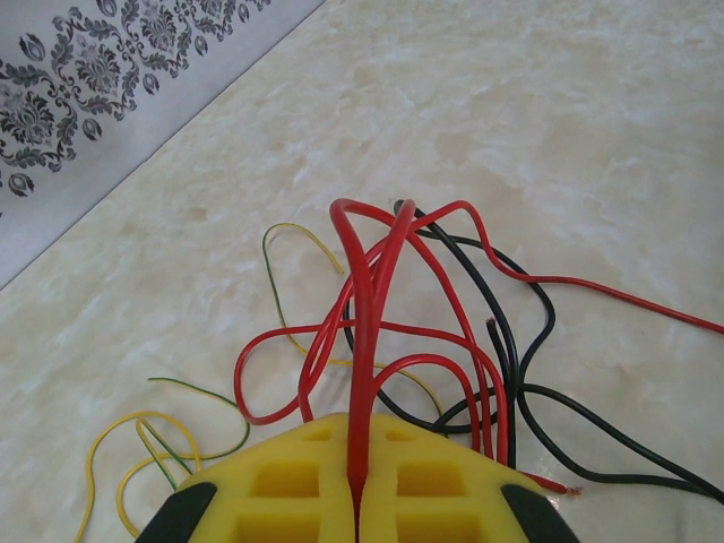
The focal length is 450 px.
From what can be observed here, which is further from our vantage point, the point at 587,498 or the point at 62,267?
the point at 62,267

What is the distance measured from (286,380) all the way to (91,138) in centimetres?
22.8

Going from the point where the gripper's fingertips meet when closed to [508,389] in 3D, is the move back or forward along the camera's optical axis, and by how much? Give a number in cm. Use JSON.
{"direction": "forward", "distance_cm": 9.4}

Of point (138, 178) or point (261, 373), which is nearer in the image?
point (261, 373)

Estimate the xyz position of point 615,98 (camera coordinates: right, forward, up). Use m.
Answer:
(0.182, 0.307, 0.123)

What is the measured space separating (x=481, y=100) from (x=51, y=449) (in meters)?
0.340

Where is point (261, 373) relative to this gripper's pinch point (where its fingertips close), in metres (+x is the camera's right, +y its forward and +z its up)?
(-0.046, 0.123, -0.014)

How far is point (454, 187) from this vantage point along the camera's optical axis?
27.7 cm

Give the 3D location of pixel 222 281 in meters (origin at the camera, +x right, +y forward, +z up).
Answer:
(-0.076, 0.257, -0.003)

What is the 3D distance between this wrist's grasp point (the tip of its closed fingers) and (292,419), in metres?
0.114

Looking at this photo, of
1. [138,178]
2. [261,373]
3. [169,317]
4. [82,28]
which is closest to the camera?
[261,373]

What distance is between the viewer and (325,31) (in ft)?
1.438

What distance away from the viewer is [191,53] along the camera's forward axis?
1.169 feet

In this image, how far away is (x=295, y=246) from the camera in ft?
0.869

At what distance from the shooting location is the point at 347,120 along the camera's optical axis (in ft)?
1.108

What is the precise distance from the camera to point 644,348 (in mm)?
196

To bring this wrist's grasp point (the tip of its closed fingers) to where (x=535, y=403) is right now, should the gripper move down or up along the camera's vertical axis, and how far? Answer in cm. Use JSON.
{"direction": "down", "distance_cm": 2.0}

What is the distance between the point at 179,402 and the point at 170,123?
0.791 ft

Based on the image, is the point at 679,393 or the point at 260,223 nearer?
the point at 679,393

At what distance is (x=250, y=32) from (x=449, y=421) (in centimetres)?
38.3

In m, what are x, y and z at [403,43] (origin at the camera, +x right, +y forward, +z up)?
(0.044, 0.399, 0.209)

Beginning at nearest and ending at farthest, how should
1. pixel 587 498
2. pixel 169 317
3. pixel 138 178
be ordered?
pixel 587 498
pixel 169 317
pixel 138 178

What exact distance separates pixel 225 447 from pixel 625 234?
22.8 cm

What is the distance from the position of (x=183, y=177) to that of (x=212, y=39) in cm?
13.5

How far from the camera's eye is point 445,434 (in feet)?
0.608

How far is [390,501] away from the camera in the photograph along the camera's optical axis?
61 mm

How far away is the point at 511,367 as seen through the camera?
194 mm
